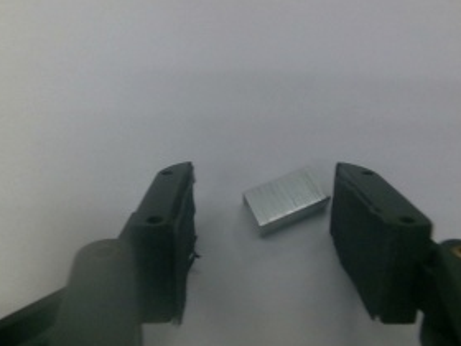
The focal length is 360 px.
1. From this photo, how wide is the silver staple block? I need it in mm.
The span of the silver staple block from edge to edge is 14 millimetres.
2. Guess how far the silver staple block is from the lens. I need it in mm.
The distance between the lens and the silver staple block is 107 millimetres.
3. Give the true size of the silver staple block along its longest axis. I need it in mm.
The actual length of the silver staple block is close to 23 millimetres.
